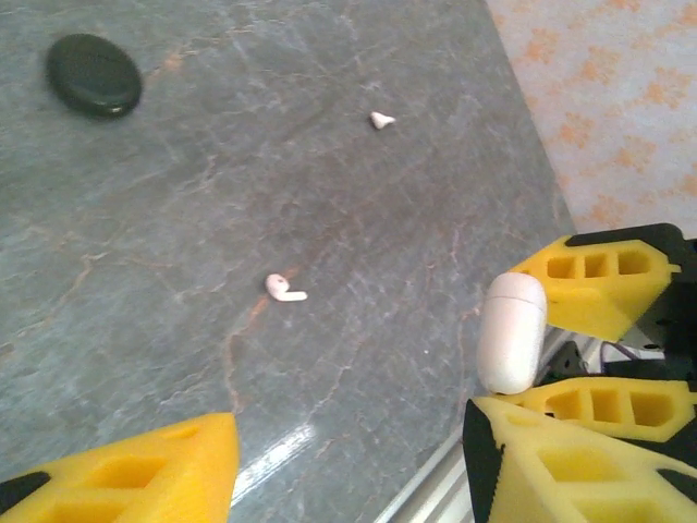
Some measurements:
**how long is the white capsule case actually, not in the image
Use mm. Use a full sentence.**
Judging from the image, the white capsule case is about 43 mm long.

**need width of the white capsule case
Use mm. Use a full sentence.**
Width-wise, the white capsule case comes in at 21 mm.

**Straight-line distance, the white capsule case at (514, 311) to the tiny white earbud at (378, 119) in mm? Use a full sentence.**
The white capsule case at (514, 311) and the tiny white earbud at (378, 119) sit about 305 mm from each other.

